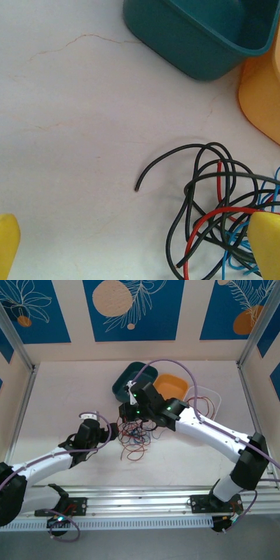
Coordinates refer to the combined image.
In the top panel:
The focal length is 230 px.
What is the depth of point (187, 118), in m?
0.24
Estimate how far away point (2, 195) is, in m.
0.15
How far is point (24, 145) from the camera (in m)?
0.17
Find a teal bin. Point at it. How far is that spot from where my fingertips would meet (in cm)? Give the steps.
Where the fingertips would meet: at (132, 225), depth ≈ 9.4 cm
Teal bin: at (204, 41), depth ≈ 20.9 cm
Forward = object depth − fingertip depth = 20.9 − 9.4 = 11.5 cm
Right of the fingertips ≈ 6.8 cm
Down from the fingertips ≈ -12.5 cm
Straight-line distance = √(forward² + right² + down²) = √(11.5² + 6.8² + (-12.5)²) = 18.3 cm
